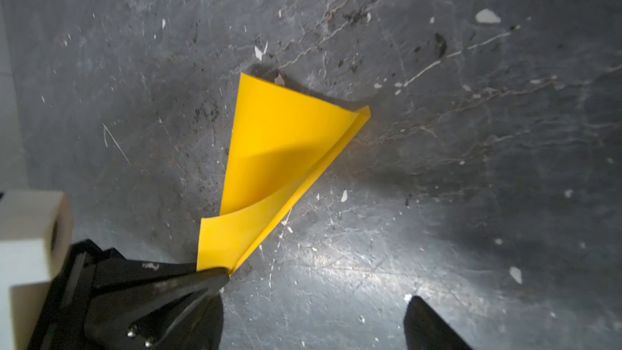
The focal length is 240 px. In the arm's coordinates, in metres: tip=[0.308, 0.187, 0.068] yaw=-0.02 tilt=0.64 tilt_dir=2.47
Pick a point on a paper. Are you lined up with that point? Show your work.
Paper: pixel (282, 146)
Spot straight below the gripper: (359, 250)
Offset right in the picture ≈ -0.052 m
Offset up in the picture ≈ 0.057 m
Picture right, in the arm's axes = (cos(yaw), sin(yaw)) = (cos(-0.02), sin(-0.02)) = (1.000, -0.020)
Picture up, in the arm's axes = (-sin(yaw), cos(yaw)) = (0.020, 1.000)
Move = offset right × picture right + offset up × picture up = -0.052 × (1.000, -0.020) + 0.057 × (0.020, 1.000) = (-0.051, 0.058) m
New position = tip + move = (0.308, 0.187) + (-0.051, 0.058) = (0.257, 0.245) m
Distance to move = √((-0.051)² + 0.058²) = 0.077 m
Lined up (within 0.02 m)? 0.077 ≥ 0.02, so no
